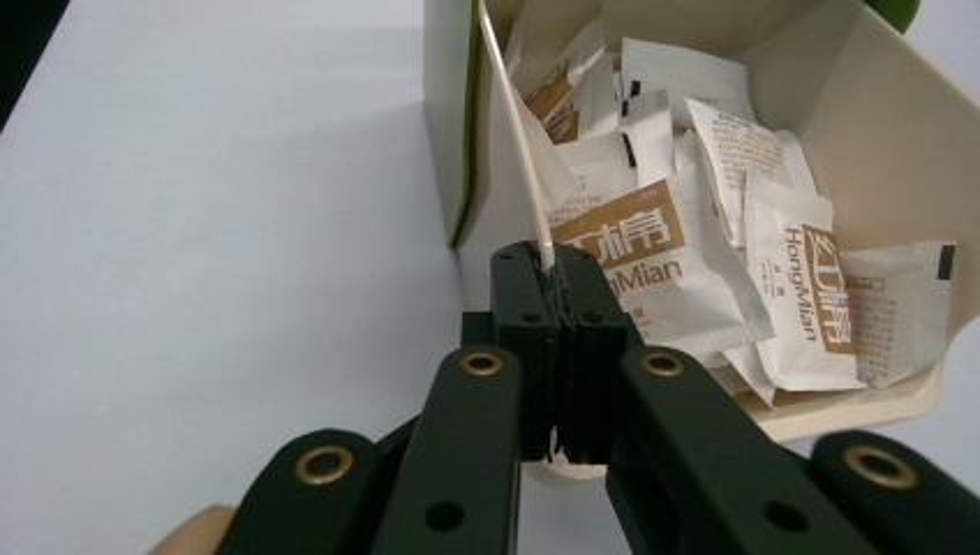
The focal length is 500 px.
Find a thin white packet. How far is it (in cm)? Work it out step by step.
Pixel: (895, 276)
Endpoints: (897, 247), (914, 373)
Size in pixels = sqrt((914 - 897)**2 + (373 - 247)**2) = 127 px
Physical size ~ 4.0 cm
Distance from the camera = focal length * physical size / size in pixels = 500 * 4.0 / 127 = 15.7 cm
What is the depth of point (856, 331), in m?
0.169
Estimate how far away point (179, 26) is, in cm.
32.0
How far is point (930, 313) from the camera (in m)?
0.144
